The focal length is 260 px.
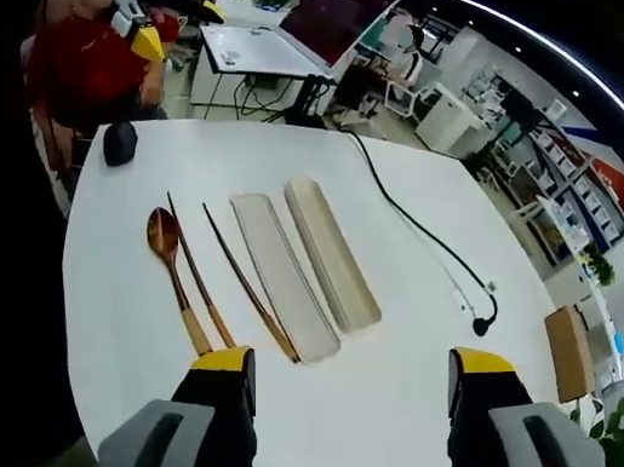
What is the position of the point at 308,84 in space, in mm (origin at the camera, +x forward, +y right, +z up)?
(671, -24, 443)

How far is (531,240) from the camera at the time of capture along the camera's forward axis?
303.7 cm

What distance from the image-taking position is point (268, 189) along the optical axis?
0.390 metres

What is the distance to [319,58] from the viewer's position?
1.611 feet

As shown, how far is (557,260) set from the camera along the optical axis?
9.553 feet

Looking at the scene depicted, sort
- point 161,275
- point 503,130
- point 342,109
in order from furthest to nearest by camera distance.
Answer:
1. point 503,130
2. point 342,109
3. point 161,275

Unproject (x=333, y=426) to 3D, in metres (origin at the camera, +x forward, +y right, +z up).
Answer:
(0.215, 0.015, -0.204)

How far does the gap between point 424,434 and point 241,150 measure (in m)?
0.517

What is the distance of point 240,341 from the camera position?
24.3 cm

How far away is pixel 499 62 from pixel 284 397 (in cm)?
657.2

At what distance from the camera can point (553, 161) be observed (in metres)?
3.210

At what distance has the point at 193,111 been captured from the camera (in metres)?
1.657

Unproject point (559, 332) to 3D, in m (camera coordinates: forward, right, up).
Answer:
(0.435, 0.697, -0.290)

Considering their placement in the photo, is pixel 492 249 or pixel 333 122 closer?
pixel 492 249

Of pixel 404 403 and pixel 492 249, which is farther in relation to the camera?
pixel 492 249

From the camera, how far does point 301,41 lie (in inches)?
20.80

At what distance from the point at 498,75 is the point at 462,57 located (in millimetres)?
922

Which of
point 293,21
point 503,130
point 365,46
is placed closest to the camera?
point 293,21

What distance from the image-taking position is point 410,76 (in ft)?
5.739

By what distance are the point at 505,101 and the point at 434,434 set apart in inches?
167.20

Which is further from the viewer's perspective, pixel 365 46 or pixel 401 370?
pixel 365 46

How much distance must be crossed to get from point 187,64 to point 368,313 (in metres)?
3.041

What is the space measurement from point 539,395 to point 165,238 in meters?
0.781
